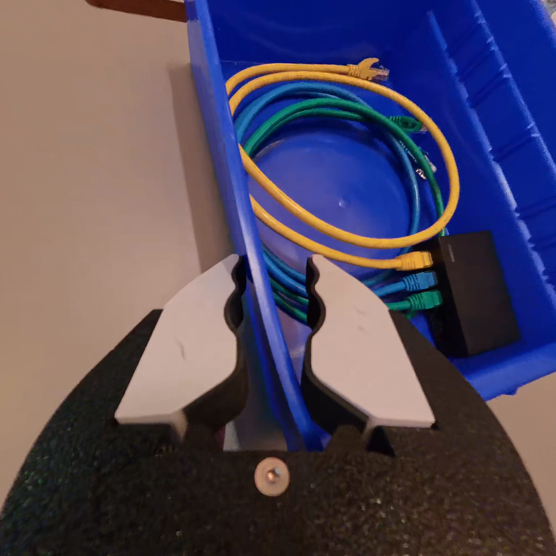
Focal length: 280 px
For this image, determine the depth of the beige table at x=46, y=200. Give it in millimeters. 165 mm
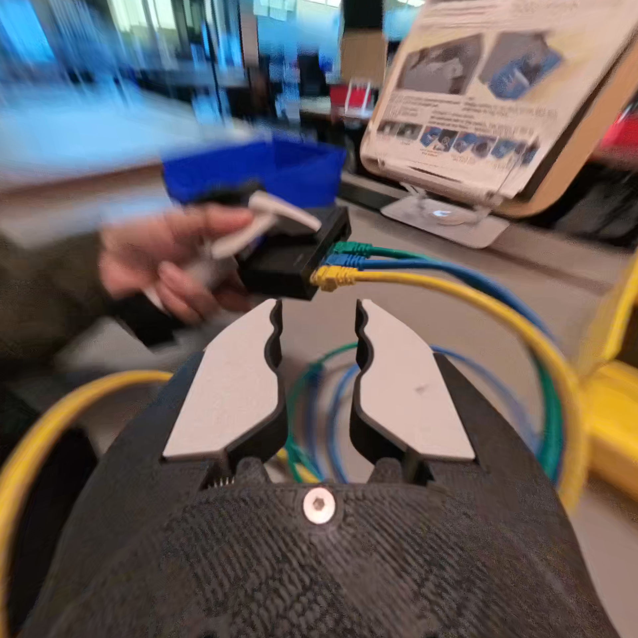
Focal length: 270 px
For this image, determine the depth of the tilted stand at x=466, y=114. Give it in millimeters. 412 mm
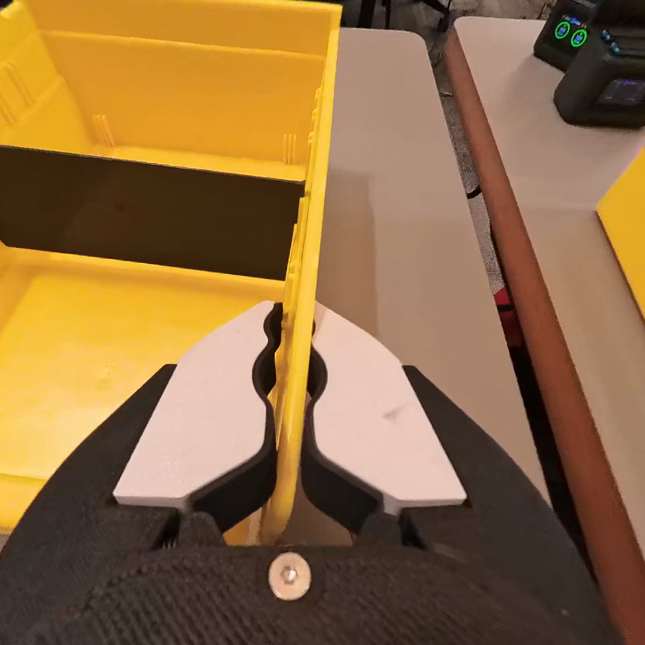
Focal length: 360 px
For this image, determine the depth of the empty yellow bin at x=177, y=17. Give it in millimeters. 224 mm
